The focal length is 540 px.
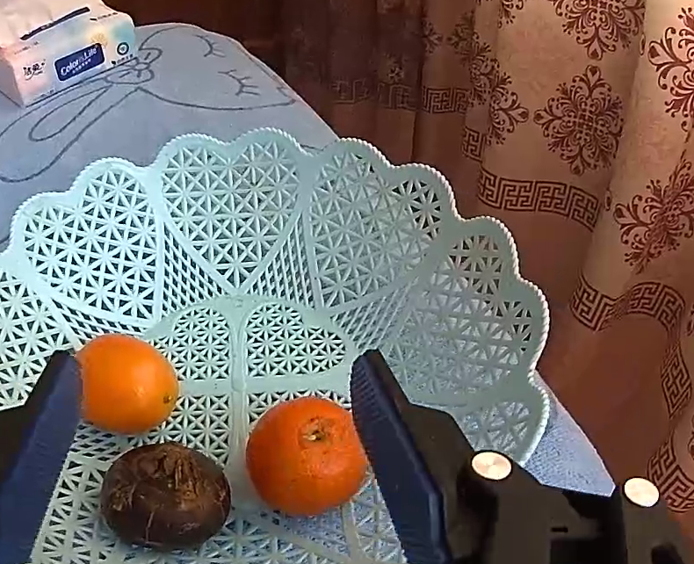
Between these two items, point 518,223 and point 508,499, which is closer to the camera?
point 508,499

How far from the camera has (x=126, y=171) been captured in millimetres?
233

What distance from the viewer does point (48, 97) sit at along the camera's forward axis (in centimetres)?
39.6

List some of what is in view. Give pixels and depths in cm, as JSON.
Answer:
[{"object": "dark fruit", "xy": [166, 495], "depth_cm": 14.6}, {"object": "basket", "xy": [465, 265], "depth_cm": 21.4}]

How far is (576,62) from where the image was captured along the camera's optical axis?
59.3cm

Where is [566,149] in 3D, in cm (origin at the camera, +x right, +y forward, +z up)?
(30.1, 66.9, 16.4)

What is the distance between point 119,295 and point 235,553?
13.1cm

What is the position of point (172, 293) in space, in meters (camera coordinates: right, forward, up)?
(-0.080, 0.242, -0.006)

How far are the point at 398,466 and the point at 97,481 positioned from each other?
0.127 m

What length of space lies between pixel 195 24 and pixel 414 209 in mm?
1138

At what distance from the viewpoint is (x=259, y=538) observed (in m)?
0.161

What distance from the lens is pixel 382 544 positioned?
5.72 inches

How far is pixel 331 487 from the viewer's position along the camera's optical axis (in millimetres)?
160

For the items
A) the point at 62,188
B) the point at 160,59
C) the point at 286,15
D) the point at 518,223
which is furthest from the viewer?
the point at 286,15

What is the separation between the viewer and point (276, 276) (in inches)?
9.97

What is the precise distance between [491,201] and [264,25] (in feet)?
2.576

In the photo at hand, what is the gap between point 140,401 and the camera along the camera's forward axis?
0.175m

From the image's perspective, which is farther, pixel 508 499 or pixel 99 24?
pixel 99 24
